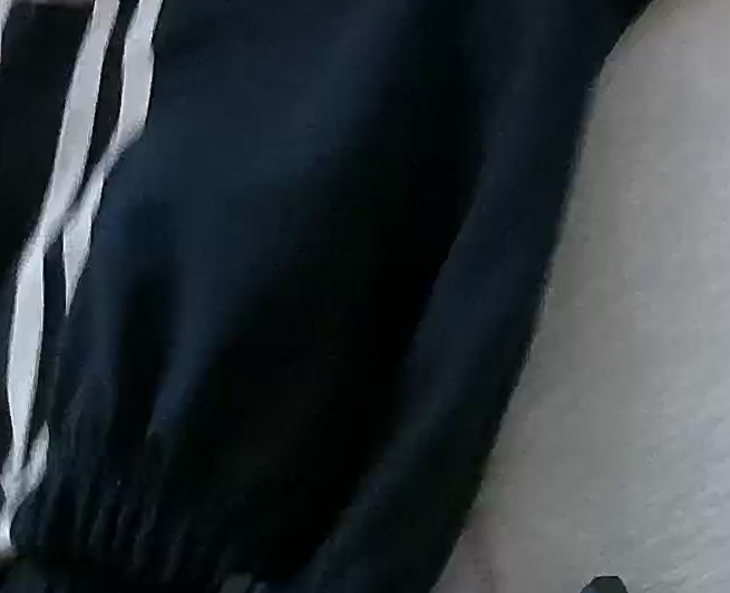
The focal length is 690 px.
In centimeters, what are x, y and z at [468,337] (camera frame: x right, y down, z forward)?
(2.0, 0.8, 13.3)

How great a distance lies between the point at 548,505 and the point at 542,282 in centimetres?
4.5

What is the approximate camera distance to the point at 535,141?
0.478ft

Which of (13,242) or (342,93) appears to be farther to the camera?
(13,242)

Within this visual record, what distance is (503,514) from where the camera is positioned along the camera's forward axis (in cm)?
12.6

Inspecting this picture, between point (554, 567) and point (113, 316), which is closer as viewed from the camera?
point (554, 567)

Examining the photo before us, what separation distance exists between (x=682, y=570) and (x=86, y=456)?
125 millimetres

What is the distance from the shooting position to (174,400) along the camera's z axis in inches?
5.42

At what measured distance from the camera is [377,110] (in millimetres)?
155

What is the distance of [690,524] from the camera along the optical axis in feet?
0.366

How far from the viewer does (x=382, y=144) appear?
152mm

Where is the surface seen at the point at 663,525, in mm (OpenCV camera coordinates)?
(55, 41, 114)

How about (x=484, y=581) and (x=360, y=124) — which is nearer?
(x=484, y=581)

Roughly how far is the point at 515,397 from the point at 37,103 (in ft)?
0.711

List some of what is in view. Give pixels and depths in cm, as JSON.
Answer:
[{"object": "shorts", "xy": [255, 246], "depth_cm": 14.5}]

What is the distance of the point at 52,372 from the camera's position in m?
0.167

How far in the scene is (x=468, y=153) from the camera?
15.7cm
